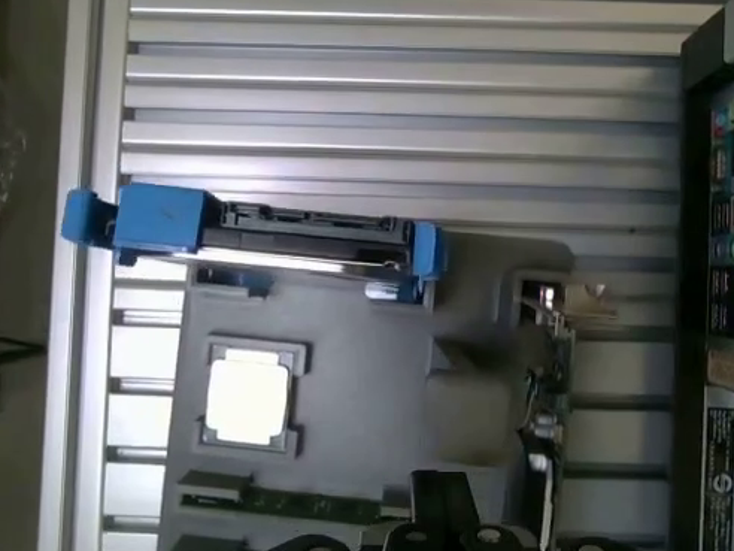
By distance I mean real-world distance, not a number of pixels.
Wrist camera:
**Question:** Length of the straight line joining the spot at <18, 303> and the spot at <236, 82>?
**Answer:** 1.100 m

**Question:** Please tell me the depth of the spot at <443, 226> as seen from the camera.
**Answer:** 0.339 m

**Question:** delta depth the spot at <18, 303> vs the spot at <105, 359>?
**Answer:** 0.881 m

